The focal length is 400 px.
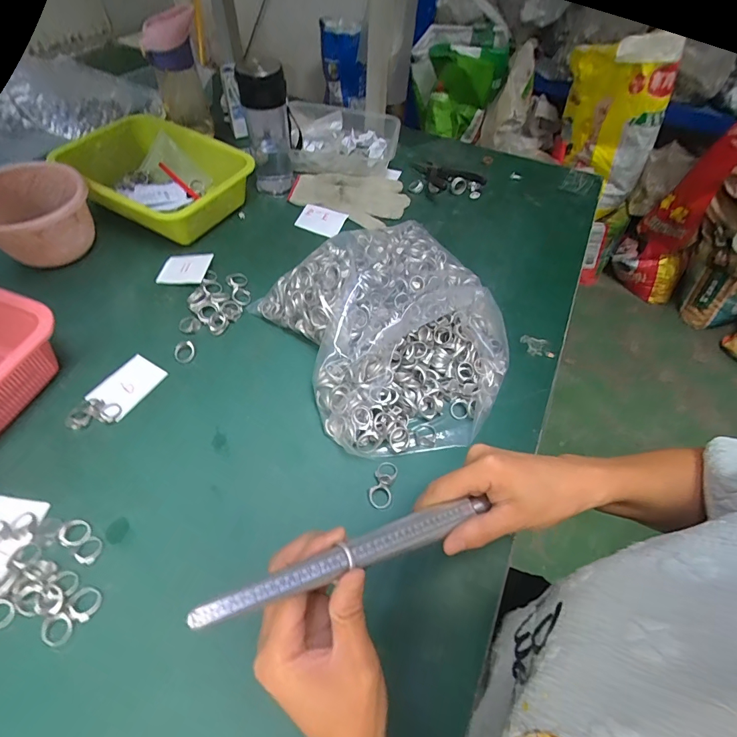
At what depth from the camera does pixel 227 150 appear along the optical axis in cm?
66.0

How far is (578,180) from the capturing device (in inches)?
29.32

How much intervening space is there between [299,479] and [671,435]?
154.2cm

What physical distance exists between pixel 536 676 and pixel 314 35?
8.413 ft

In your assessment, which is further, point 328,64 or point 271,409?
point 328,64

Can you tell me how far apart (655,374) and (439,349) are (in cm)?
150.0

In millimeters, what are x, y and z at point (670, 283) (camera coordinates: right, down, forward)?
(1245, -352, 1655)

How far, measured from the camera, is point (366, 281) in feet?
1.701

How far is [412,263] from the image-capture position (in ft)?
1.800

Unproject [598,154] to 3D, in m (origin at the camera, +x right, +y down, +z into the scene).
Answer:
(0.845, -0.789, 1.476)

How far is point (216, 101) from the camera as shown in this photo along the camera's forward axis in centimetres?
86.3

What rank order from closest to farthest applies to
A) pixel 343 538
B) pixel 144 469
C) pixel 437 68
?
pixel 343 538
pixel 144 469
pixel 437 68

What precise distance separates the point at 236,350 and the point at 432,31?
203.7cm

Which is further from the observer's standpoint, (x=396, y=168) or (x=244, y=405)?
(x=396, y=168)

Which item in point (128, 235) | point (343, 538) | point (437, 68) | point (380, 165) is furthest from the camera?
point (437, 68)

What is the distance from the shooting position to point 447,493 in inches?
10.86

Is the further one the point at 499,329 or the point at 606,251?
the point at 606,251

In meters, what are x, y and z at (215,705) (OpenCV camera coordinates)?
(-0.125, 0.274, 0.326)

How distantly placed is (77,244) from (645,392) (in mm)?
1781

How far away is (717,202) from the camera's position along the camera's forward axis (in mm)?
1380

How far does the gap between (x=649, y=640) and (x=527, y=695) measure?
0.070 meters

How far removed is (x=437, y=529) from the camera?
0.259 m

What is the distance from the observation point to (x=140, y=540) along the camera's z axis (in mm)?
380
